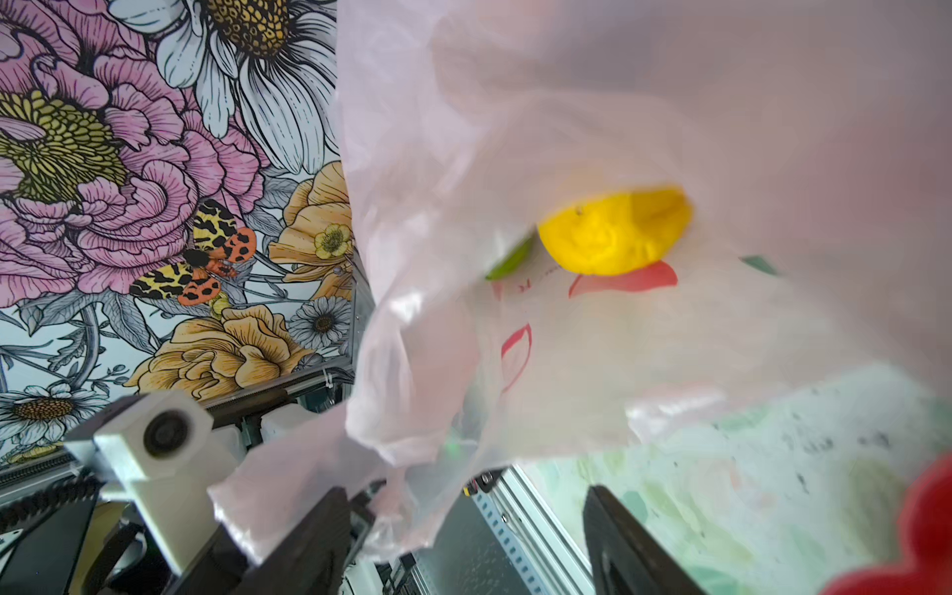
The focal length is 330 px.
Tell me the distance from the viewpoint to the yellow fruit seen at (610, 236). It's about 15.4 cm away.
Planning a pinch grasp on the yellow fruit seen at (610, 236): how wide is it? 3.7 cm or so.
